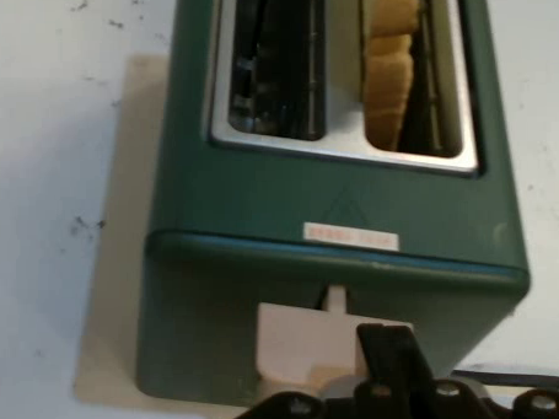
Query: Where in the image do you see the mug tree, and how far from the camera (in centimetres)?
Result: I don't see the mug tree anywhere in the frame.
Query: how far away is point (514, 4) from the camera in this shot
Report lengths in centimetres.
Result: Roughly 55.5 cm.
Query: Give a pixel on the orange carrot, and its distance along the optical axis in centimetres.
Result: I can't see the orange carrot here.
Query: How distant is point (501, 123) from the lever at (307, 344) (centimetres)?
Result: About 11.3 cm, straight-line.
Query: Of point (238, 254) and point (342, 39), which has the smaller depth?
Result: That would be point (238, 254).
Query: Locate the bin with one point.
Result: I can't see the bin here.
